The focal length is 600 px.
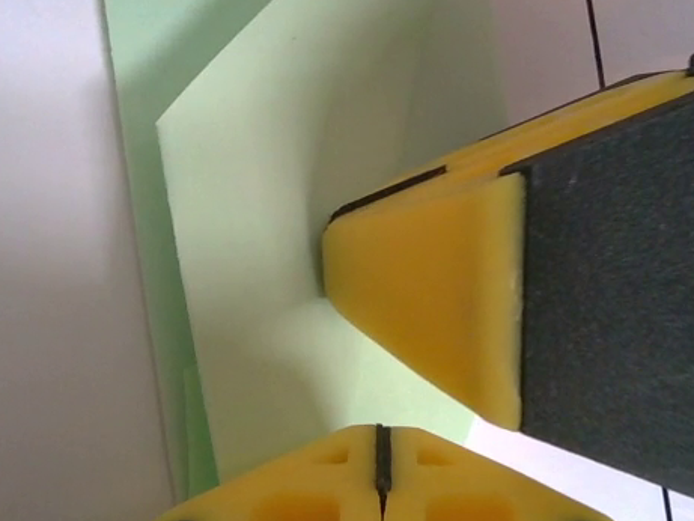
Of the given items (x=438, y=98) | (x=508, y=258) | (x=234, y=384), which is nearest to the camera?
(x=508, y=258)

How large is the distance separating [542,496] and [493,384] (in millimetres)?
15

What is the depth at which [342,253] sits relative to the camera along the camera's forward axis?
0.096 metres

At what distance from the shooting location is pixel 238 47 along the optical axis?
3.92 inches

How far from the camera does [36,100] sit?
8.3 centimetres

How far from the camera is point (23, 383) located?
0.266 feet

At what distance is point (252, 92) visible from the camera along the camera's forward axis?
10.0 centimetres

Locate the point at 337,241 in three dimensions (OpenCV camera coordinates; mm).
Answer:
(-1, -3, 96)

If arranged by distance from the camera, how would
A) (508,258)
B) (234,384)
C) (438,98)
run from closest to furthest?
(508,258) → (234,384) → (438,98)

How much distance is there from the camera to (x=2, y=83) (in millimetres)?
80

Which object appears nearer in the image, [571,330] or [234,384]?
[571,330]

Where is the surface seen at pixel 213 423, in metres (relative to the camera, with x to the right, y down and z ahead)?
(-0.021, 0.026, 0.097)

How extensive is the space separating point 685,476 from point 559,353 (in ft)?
0.079

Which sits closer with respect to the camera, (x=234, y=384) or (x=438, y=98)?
(x=234, y=384)

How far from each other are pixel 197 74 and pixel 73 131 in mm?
22

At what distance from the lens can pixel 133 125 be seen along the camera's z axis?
0.297 ft

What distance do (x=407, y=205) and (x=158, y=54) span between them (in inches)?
1.82

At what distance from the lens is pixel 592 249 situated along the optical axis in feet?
0.232

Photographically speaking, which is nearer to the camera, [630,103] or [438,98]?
[630,103]

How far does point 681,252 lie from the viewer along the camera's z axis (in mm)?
69

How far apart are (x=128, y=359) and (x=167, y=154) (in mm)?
31

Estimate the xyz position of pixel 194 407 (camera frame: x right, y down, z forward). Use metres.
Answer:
(-0.024, 0.023, 0.096)

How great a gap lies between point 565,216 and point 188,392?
62mm
